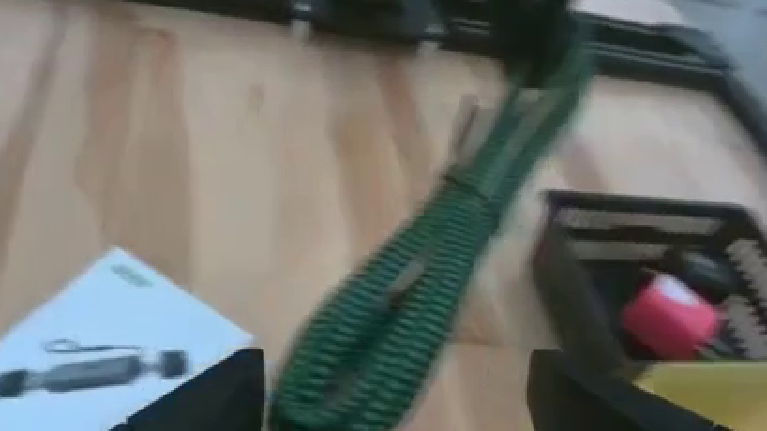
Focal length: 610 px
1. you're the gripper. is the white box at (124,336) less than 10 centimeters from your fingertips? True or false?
False.
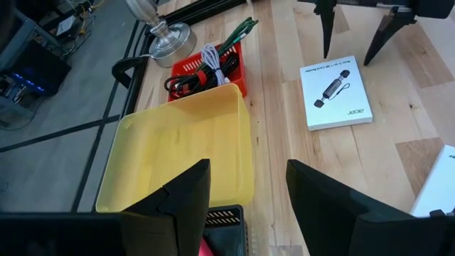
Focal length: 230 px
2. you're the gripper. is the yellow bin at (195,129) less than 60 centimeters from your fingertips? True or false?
True.
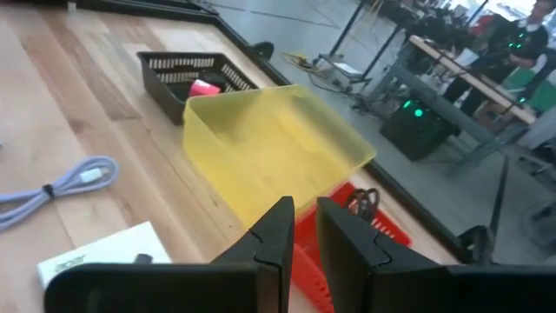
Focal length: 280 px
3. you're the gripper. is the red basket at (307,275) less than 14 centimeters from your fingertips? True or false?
False.
